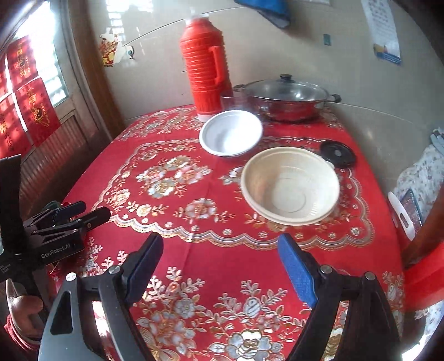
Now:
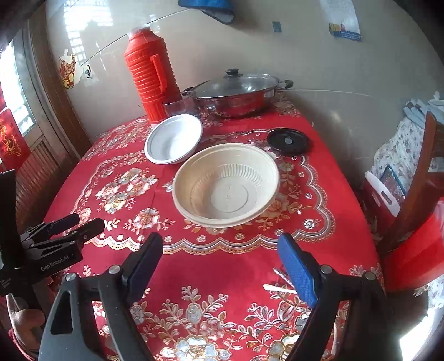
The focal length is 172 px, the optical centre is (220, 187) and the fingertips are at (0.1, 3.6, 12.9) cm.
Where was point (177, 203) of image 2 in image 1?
[247, 195]
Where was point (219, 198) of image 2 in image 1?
[279, 198]
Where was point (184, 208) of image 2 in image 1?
[255, 201]
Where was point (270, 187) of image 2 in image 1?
[329, 194]
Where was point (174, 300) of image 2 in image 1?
[232, 294]
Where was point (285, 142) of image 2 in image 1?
[335, 154]
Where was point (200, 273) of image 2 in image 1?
[260, 268]
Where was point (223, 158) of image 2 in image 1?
[286, 160]
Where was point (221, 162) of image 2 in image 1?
[283, 164]
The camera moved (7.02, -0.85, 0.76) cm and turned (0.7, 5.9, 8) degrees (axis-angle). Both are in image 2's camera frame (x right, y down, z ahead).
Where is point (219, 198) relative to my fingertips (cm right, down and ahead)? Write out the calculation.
Match in image 1: (279, 198)
Lens distortion: too large to triangulate
Estimated depth: about 26.4 cm
Right of the camera = (x - centre x) * depth / focal length = (219 - 220) * 26.4 / 172 = -0.2 cm
Down from the camera = (y - centre y) * depth / focal length = (198 - 187) * 26.4 / 172 = 1.7 cm
Offset = (right, down, depth) - fingertips = (-0.2, 1.7, 26.4) - (0.1, 3.6, 12.9) = (-0.3, -1.9, 13.5) cm
Would closing now pinch that exact spot? no
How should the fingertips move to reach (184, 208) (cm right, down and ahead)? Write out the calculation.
Match in image 1: (255, 201)
Lens distortion: small
Corrected for the turn = (255, 201) rotated by (-0.7, -5.9, -8) degrees = (239, 199)
Shift in x = 239 - 184 = 55 px
Pixels from centre = 239 - 220 = 19 px
Depth = (focal length * move right - pixels from centre * move ahead) / shift = (172 * 7.02 - 19 * 0.76) / 55 = (1207.44 - 14.44) / 55 = 1193 / 55 = 21.7 cm
Right of the camera = (x - centre x) * depth / focal length = (184 - 220) * 21.7 / 172 = -4.5 cm
Down from the camera = (y - centre y) * depth / focal length = (208 - 187) * 21.7 / 172 = 2.6 cm
Offset = (right, down, depth) - fingertips = (-4.5, 2.6, 21.7) - (0.1, 3.6, 12.9) = (-4.6, -1.0, 8.8) cm
Would closing now pinch that exact spot? no
